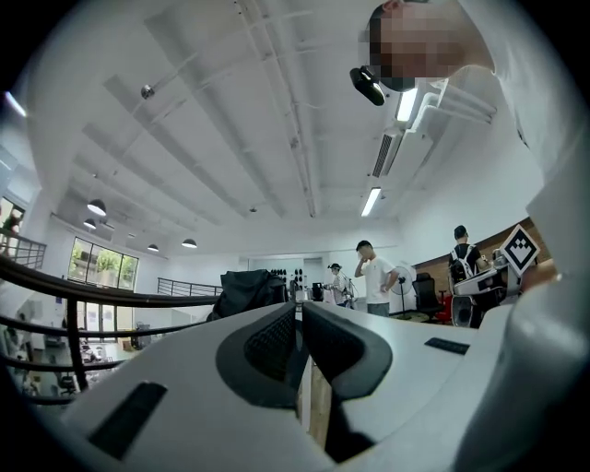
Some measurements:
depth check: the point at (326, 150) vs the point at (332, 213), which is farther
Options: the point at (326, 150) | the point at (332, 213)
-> the point at (332, 213)
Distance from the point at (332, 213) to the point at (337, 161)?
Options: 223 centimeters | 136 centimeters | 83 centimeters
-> 223 centimeters
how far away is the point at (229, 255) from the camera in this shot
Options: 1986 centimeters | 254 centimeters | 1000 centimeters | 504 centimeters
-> 504 centimeters
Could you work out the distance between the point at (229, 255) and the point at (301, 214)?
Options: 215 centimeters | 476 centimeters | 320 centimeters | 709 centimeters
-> 320 centimeters
